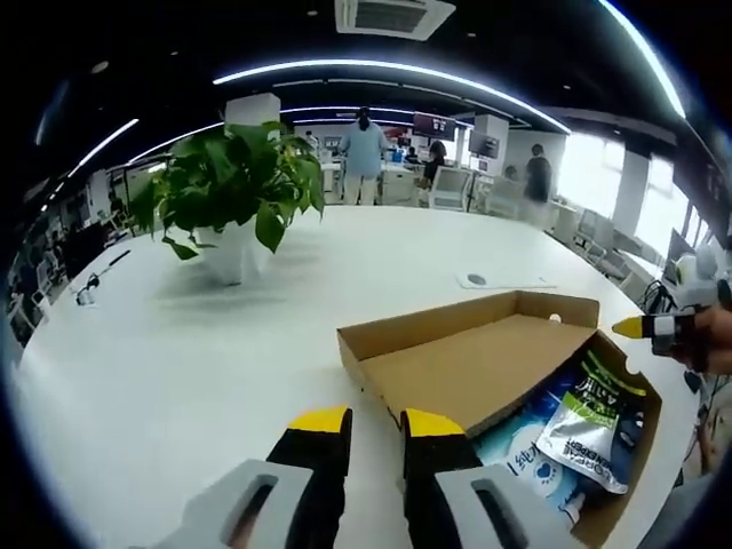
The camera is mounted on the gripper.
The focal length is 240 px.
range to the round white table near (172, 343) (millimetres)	262
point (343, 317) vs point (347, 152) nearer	point (343, 317)
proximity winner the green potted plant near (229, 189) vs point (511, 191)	green potted plant near (229, 189)
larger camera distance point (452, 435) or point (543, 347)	point (543, 347)
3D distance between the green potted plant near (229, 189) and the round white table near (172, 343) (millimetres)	244
